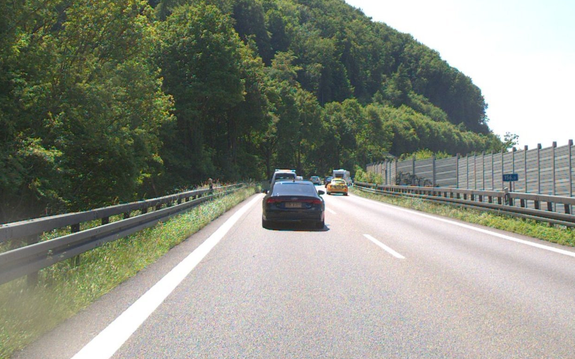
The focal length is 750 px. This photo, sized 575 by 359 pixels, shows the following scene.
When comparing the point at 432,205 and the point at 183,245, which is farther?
the point at 432,205

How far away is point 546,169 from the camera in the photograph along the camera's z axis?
3582 cm

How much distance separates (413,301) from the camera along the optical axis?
950 centimetres

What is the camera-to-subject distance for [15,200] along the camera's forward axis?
75.0 feet

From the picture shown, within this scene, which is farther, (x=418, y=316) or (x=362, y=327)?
(x=418, y=316)

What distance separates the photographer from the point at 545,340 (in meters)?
7.39

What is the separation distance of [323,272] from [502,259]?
14.8 feet

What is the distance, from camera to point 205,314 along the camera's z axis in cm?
843

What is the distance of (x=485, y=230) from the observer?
77.3 feet

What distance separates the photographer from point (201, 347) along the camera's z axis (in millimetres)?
6848

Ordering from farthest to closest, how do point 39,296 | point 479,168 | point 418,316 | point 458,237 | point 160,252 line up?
1. point 479,168
2. point 458,237
3. point 160,252
4. point 418,316
5. point 39,296

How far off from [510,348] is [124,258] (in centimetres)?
654

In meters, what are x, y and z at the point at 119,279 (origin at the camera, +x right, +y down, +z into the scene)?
(-2.37, 1.34, 10.65)

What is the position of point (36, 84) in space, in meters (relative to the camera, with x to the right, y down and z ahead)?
(-8.37, -3.01, 25.18)

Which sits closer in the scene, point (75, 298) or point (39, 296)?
point (39, 296)

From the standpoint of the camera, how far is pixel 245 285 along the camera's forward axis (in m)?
10.8

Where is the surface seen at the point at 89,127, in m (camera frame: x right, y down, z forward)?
(-7.33, -1.82, 28.05)

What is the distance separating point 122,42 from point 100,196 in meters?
5.42

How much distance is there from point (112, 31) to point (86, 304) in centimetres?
2074

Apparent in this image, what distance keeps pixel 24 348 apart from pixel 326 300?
13.2ft

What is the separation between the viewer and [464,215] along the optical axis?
29.6 meters

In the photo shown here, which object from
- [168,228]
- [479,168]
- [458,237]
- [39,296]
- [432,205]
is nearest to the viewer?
[39,296]

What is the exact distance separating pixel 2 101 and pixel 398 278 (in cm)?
1440
